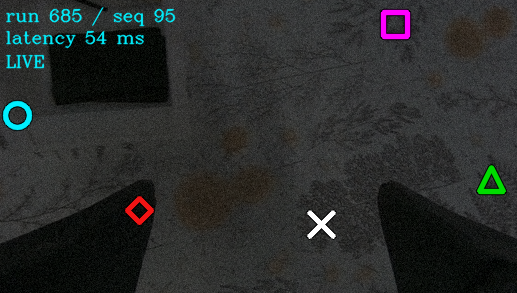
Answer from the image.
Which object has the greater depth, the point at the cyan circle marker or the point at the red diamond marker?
The point at the cyan circle marker is further away.
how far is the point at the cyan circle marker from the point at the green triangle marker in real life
15.1 inches or so.
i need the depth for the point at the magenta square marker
The depth is 13.8 inches.
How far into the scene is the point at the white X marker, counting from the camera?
It's about 12.9 inches away.
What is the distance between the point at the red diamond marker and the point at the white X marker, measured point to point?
They're about 8.6 inches apart.
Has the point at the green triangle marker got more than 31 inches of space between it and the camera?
No
